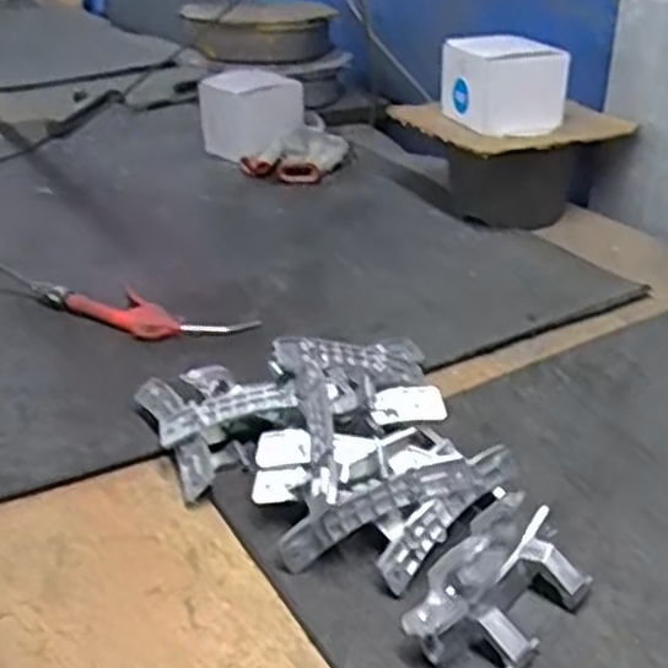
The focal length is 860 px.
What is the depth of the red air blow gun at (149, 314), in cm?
97.5
